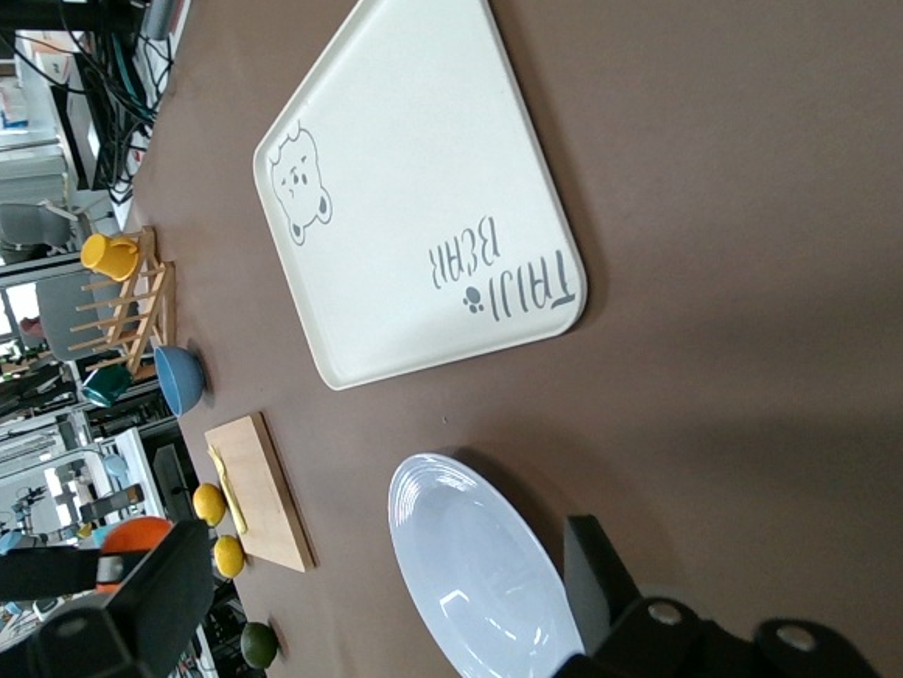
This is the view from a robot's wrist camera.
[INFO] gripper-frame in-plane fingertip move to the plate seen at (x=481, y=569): right: 5.6 centimetres, down: 19.2 centimetres
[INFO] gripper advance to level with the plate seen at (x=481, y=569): 30.6 centimetres
